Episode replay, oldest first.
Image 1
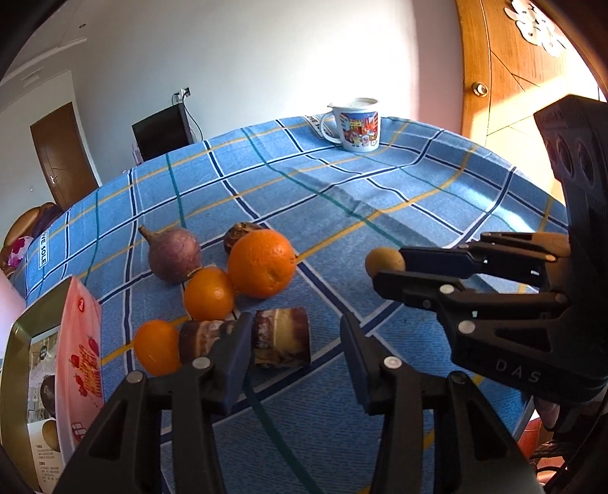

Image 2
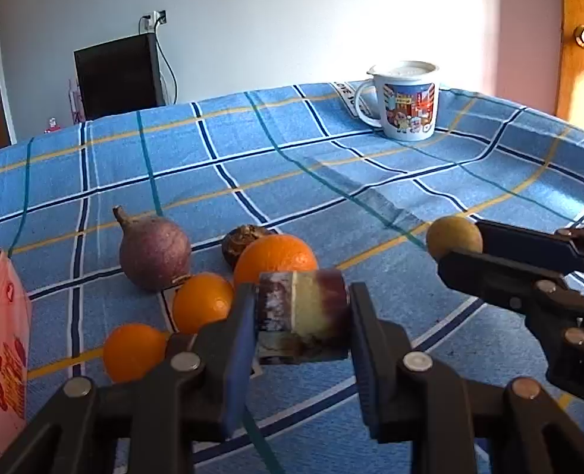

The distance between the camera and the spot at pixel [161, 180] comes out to 37.5 cm.
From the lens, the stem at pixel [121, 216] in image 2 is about 20.9 cm away.
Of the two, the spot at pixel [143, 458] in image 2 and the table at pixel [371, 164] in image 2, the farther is the table at pixel [371, 164] in image 2.
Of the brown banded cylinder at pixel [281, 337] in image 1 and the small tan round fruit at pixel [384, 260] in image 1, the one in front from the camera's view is the brown banded cylinder.
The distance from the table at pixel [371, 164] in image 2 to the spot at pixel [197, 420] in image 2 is 35.7 cm.
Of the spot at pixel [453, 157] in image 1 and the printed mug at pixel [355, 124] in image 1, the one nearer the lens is the spot at pixel [453, 157] in image 1.
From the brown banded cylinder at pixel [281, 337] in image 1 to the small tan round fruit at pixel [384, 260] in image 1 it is 7.7 cm.
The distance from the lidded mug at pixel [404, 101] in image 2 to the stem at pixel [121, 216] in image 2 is 36.7 cm.
